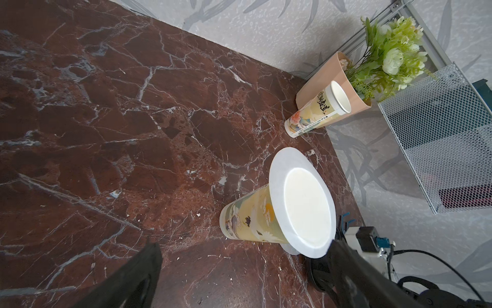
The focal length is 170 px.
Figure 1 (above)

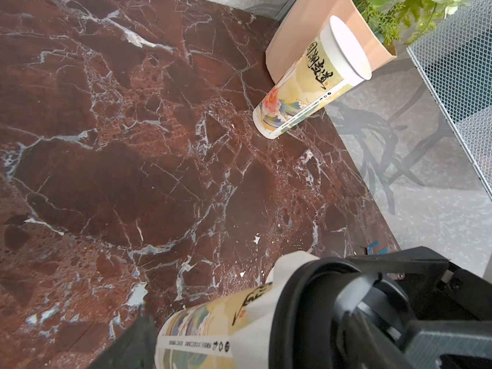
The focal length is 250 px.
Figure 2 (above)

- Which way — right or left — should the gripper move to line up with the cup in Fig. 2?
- right
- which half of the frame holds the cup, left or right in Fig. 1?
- right
